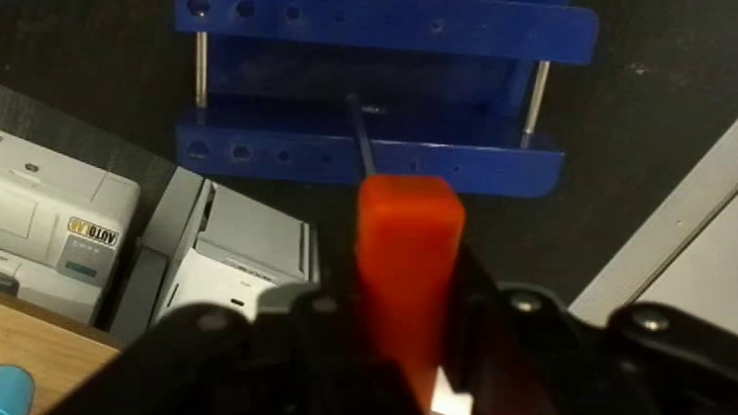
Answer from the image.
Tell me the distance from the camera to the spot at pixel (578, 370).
About 4.2 in

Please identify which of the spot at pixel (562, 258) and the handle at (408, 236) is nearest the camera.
The handle at (408, 236)

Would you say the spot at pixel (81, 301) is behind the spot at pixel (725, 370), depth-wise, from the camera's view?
Yes

